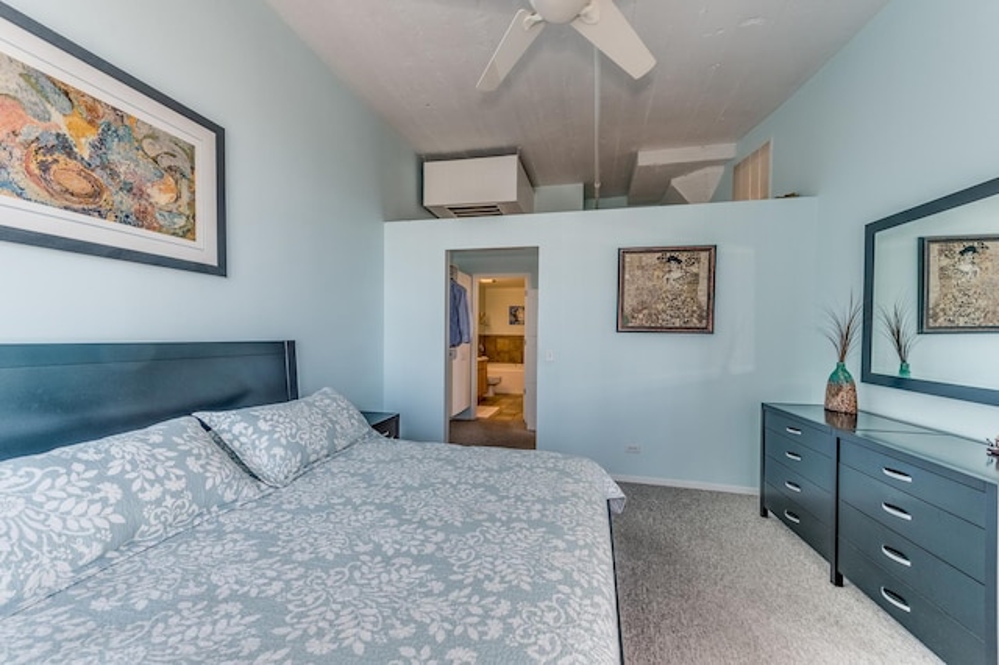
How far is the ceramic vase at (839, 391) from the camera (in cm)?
239.8
